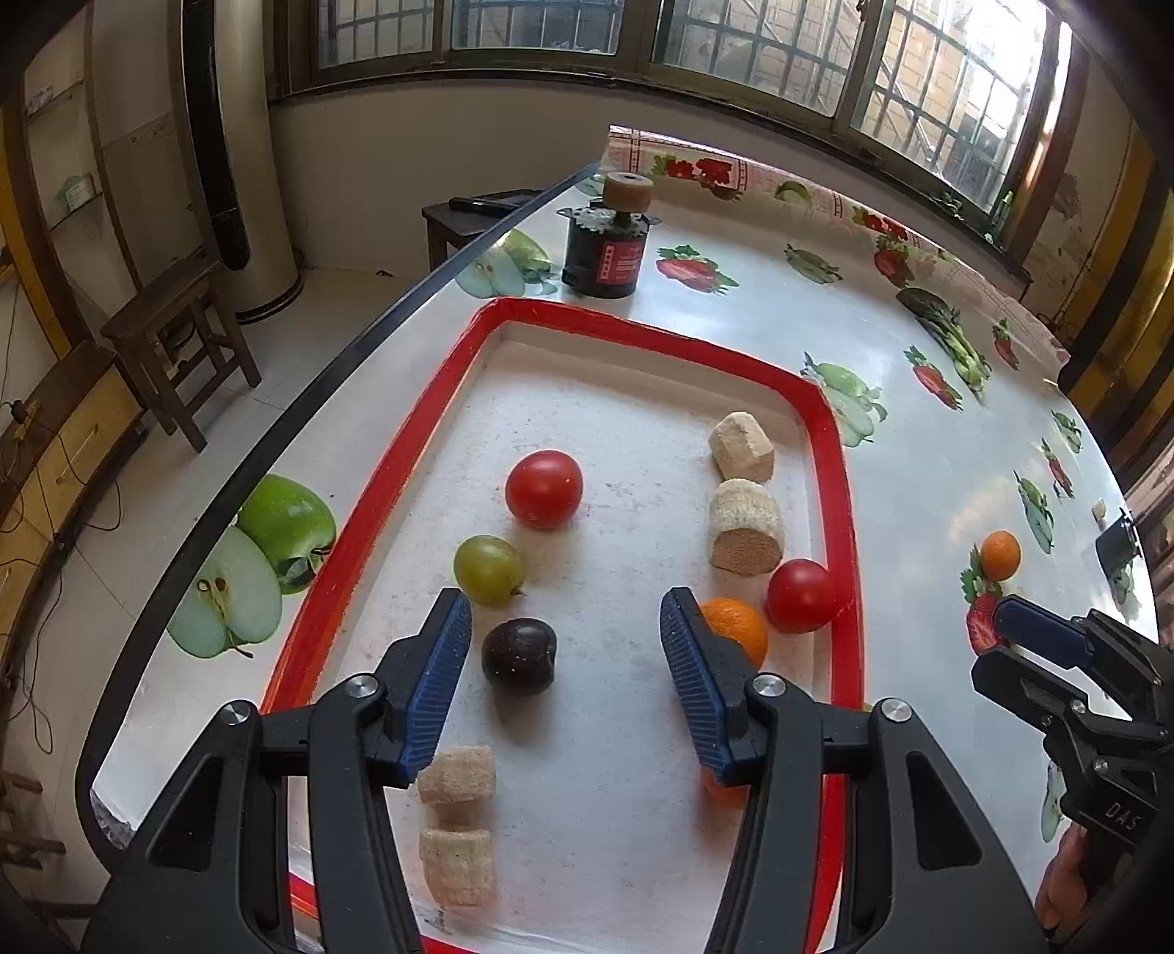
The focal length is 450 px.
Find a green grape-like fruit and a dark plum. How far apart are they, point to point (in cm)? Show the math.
Green grape-like fruit: at (487, 559), depth ≈ 15.9 cm
Dark plum: at (518, 655), depth ≈ 14.0 cm
Difference in the image plane ≈ 3.1 cm
Depth difference = 15.9 − 14.0 = 1.9 cm
Distance = √(difference in the image plane² + depth difference²) = √(3.1² + 1.9²) = 3.6 cm
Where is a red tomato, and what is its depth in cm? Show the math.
Pixel: (544, 487)
Edge pixels: (543, 450), (543, 530)
Size in the image = 530 − 450 = 80 px
True size ≈ 3.2 cm
Depth = focal length × true size / size in the image = 450 × 3.2 / 80 = 18.0 cm
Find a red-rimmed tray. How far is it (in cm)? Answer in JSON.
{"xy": [836, 470], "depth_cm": 20.4}
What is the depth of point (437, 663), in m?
0.09
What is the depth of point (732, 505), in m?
0.18
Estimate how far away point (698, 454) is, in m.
0.23
